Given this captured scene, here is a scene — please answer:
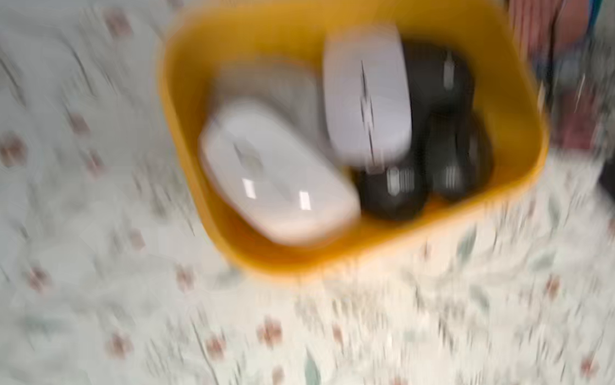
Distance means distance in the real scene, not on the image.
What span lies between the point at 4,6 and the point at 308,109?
0.714 ft

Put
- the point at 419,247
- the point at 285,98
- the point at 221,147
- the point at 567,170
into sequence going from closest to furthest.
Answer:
the point at 221,147 < the point at 285,98 < the point at 419,247 < the point at 567,170

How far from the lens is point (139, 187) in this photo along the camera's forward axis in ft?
0.967

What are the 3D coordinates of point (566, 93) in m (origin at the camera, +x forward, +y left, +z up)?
(0.322, -0.251, 0.092)

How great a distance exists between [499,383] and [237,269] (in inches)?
8.90

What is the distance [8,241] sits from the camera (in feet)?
0.926

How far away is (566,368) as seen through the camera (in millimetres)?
272

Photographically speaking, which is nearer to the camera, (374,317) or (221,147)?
(221,147)

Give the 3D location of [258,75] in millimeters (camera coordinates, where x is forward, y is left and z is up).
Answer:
(281, 30, 75)

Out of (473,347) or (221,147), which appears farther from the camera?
(473,347)

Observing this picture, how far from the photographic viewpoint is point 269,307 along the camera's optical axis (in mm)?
277

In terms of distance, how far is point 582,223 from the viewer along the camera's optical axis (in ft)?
0.996

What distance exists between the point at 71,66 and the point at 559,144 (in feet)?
1.305

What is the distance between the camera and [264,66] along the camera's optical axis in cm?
28.5

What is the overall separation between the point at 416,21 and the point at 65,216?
286 millimetres

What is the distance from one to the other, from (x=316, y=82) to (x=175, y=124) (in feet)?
0.313

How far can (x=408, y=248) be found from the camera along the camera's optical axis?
0.292 m

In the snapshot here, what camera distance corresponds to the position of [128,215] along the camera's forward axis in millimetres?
289

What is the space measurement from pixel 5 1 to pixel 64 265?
0.577 ft

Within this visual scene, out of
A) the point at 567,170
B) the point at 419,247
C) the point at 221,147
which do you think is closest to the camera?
the point at 221,147

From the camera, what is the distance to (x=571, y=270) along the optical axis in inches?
11.52

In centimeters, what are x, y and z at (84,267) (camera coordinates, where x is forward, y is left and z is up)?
(27.9, 14.0, -4.8)

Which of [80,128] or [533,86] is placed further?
[80,128]
